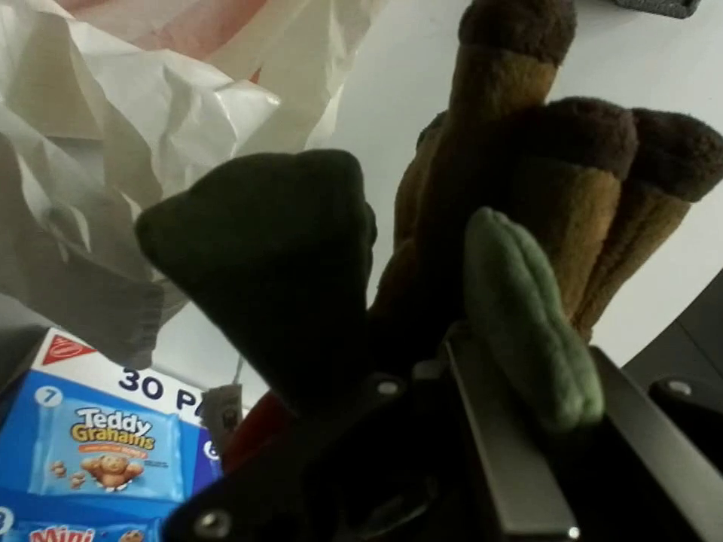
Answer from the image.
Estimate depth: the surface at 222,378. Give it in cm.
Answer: 45.4 cm
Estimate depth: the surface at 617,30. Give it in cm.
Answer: 31.2 cm
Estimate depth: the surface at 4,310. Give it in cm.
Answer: 38.8 cm
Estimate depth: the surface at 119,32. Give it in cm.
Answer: 29.3 cm
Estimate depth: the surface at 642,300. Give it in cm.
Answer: 44.2 cm
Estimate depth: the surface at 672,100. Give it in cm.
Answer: 34.1 cm
